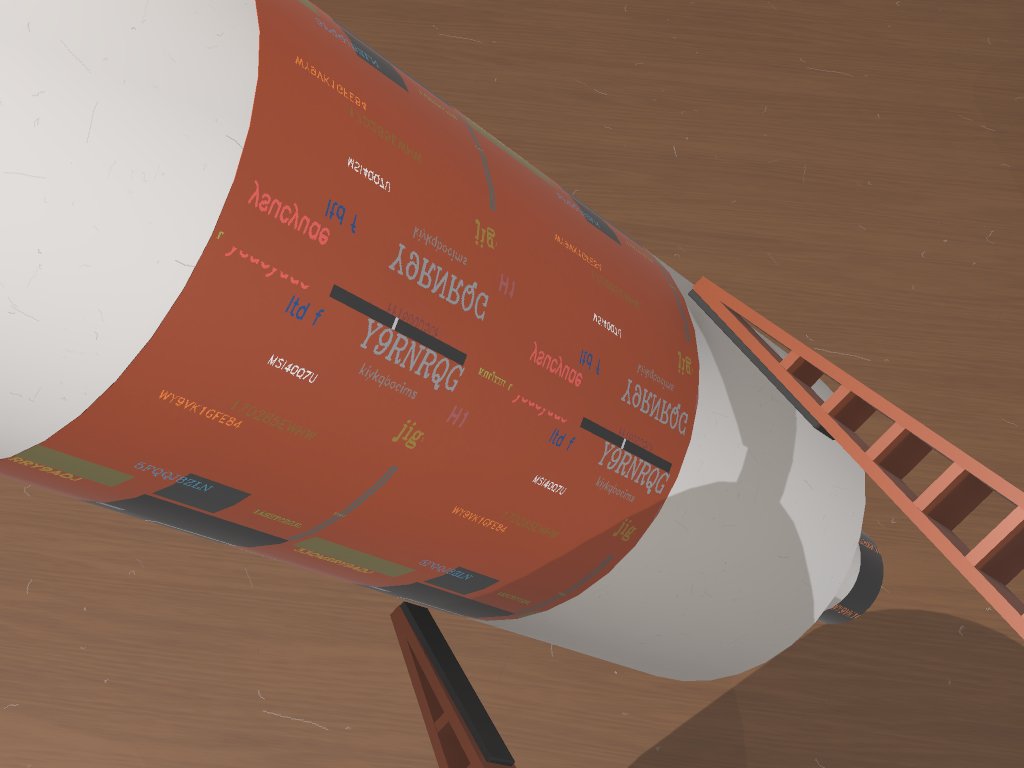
> Depth reading at the bottle near (387, 347)? A rough figure will do. Answer in a sentence.
The distance from the camera to the bottle near (387, 347) is 0.20 m.
> Report the point-to-point distance between the spot at pixel (848, 612) and the bottle near (387, 347). A rough figure will do. Answer in a sentence.
The distance separating the spot at pixel (848, 612) and the bottle near (387, 347) is roughly 0.23 m.
> Who's closer to the camera, the spot at pixel (850, 26) or the spot at pixel (140, 307)? Answer in a sentence.
In the depth comparison of the spot at pixel (850, 26) and the spot at pixel (140, 307), the closer one is the spot at pixel (140, 307).
